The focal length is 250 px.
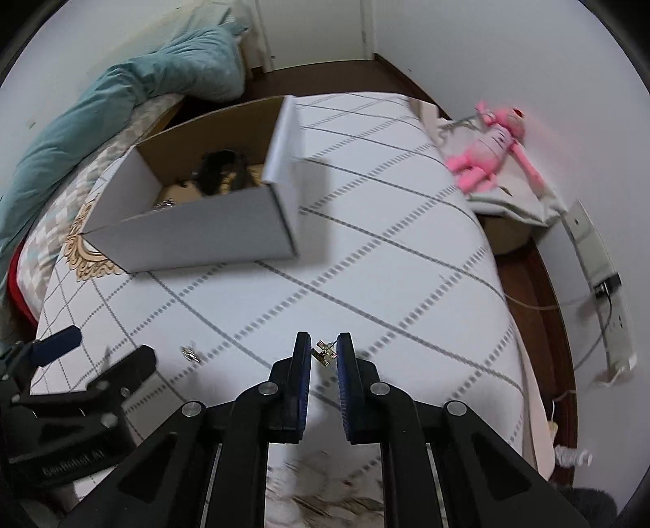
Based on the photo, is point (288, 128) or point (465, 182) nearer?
point (288, 128)

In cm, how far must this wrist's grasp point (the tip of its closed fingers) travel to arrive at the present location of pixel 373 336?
3.2

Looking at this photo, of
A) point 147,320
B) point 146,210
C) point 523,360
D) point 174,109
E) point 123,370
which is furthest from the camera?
point 174,109

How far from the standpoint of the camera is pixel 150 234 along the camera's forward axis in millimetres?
139

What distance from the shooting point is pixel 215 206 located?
0.122 metres

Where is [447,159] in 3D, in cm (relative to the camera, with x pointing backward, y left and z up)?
(-54.3, -32.1, 30.1)

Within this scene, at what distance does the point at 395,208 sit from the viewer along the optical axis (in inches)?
7.25

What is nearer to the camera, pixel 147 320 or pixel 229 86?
pixel 147 320

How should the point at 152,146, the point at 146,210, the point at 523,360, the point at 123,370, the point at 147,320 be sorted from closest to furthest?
the point at 123,370, the point at 523,360, the point at 147,320, the point at 152,146, the point at 146,210

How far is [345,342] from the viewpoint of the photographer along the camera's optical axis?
0.329 feet

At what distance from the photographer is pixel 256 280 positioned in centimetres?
16.9

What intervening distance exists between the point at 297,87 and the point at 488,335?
171.2 centimetres

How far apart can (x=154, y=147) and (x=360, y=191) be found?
0.210 m

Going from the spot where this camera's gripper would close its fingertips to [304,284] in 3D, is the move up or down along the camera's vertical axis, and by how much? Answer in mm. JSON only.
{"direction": "up", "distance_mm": 31}

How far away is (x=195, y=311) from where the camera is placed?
163 mm

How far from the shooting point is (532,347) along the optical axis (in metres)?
0.480

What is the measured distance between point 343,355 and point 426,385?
0.230 ft

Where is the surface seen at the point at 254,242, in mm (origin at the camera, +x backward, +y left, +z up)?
(-155, 44, 21)

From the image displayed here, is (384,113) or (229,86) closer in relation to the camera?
(384,113)

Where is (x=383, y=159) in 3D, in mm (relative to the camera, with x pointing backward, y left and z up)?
(-212, -56, 109)

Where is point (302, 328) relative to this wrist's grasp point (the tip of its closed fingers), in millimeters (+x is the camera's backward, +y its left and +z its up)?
(-22, 14, 4)

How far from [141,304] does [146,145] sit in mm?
159

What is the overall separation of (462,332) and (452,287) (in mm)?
31

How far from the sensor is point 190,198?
217 millimetres

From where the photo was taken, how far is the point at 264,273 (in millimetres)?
171

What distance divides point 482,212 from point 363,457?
49.2 cm

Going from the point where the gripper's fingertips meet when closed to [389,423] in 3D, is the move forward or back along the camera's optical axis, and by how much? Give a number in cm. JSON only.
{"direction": "back", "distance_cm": 7.2}
